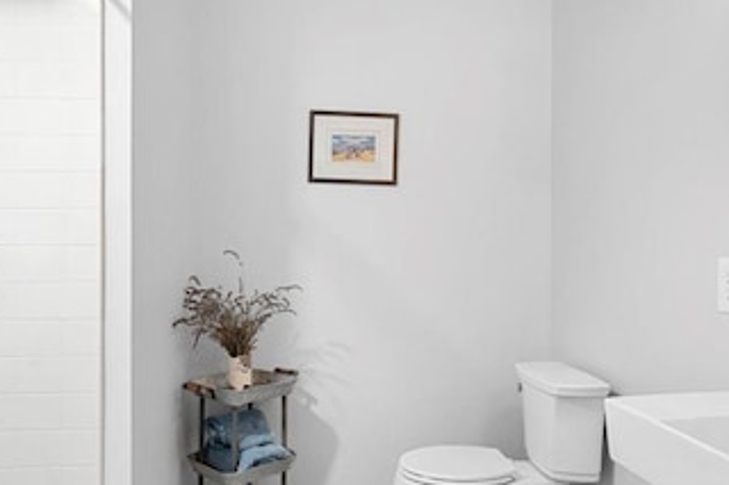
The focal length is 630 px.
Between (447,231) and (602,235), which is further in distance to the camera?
(447,231)

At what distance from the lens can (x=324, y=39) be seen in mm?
2643

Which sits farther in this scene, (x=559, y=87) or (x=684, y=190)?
(x=559, y=87)

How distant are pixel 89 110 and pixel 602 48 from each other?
5.60 feet

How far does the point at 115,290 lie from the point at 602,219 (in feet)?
5.35

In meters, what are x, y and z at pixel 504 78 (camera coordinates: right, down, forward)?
(0.60, -0.70, 2.70)

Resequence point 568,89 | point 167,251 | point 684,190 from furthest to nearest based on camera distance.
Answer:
point 568,89, point 167,251, point 684,190

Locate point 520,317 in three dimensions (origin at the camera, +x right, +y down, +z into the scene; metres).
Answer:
(0.67, 0.33, 2.67)

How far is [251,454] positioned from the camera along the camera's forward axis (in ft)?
7.17

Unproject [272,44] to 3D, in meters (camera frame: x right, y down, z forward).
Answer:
(-0.38, -0.82, 2.63)

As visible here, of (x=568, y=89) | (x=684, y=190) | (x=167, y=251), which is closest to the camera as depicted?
(x=684, y=190)

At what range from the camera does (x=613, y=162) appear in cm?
215

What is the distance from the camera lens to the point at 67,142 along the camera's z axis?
69.1 inches

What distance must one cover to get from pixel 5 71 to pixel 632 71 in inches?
73.7

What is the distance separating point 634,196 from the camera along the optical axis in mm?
2012

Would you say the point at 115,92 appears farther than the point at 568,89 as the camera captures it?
No

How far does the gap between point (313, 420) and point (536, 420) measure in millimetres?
922

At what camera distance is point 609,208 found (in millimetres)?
2181

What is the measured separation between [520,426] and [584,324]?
22.7 inches

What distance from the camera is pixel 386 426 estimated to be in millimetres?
2614

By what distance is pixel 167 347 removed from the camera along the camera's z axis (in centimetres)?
216

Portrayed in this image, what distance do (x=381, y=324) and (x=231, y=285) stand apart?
646mm

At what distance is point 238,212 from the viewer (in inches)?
102
